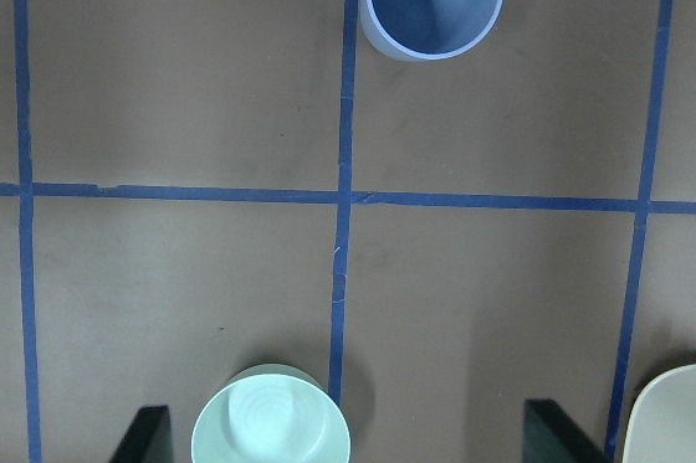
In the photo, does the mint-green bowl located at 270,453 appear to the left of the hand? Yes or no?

Yes.

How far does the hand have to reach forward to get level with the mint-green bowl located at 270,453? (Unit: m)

0.302

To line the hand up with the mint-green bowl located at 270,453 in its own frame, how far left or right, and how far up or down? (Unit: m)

0.038 to the left, 0.182 down

